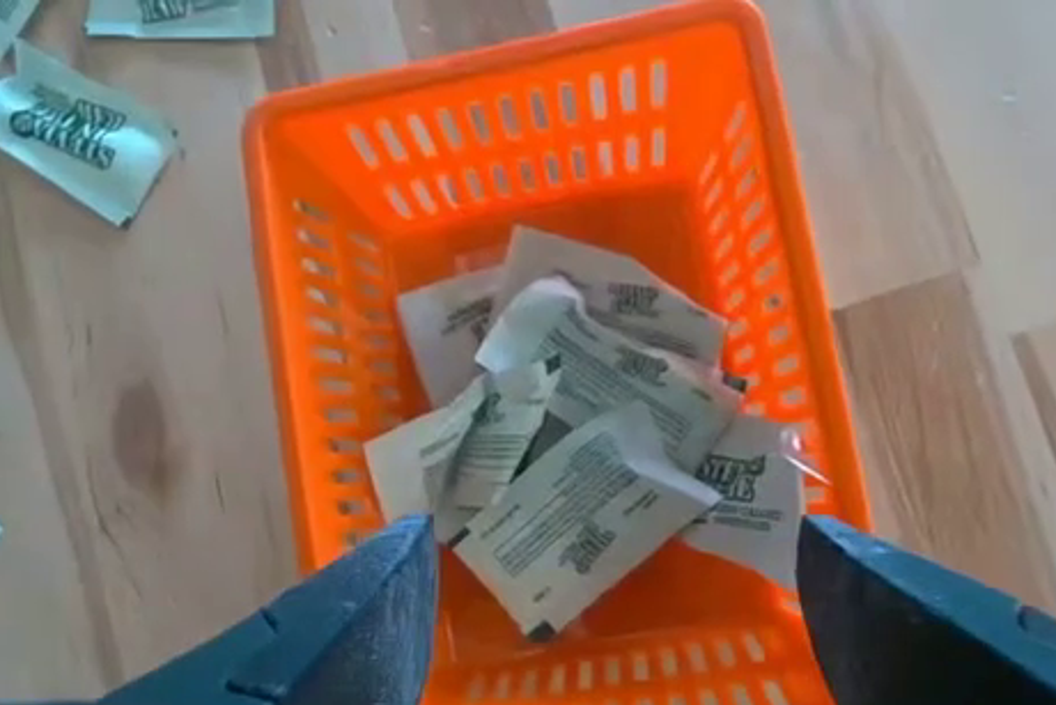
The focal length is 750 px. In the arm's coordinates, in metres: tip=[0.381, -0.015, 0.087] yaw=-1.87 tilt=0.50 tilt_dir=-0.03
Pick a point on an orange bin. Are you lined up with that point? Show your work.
Orange bin: pixel (598, 134)
Going straight down, the gripper lands at: (641, 529)
Error right in the image: about -0.010 m
Error up in the image: about 0.096 m
Image right, in the arm's axes = (cos(yaw), sin(yaw)) = (cos(-1.87), sin(-1.87)) = (-0.295, -0.956)
Image up, in the arm's axes = (-sin(yaw), cos(yaw)) = (0.956, -0.295)
Move = error right * image right + error up * image up = -0.010 * (-0.295, -0.956) + 0.096 * (0.956, -0.295) = (0.095, -0.019) m
New position = tip + move = (0.381, -0.015) + (0.095, -0.019) = (0.476, -0.034) m
Distance to move = sqrt(0.095^2 + (-0.019)^2) = 0.097 m
Lined up (within 0.02 m)? 0.097 >= 0.02, so no
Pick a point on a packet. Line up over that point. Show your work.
Packet: pixel (51, 115)
Going straight down, the gripper lands at: (641, 529)
Error right in the image: about -0.177 m
Error up in the image: about 0.123 m
Image right, in the arm's axes = (cos(yaw), sin(yaw)) = (cos(-1.87), sin(-1.87)) = (-0.295, -0.956)
Image up, in the arm's axes = (-sin(yaw), cos(yaw)) = (0.956, -0.295)
Move = error right * image right + error up * image up = -0.177 * (-0.295, -0.956) + 0.123 * (0.956, -0.295) = (0.170, 0.133) m
New position = tip + move = (0.381, -0.015) + (0.170, 0.133) = (0.551, 0.118) m
Distance to move = sqrt(0.170^2 + 0.133^2) = 0.216 m
Lined up to begin with (within 0.02 m)? 0.216 >= 0.02, so no
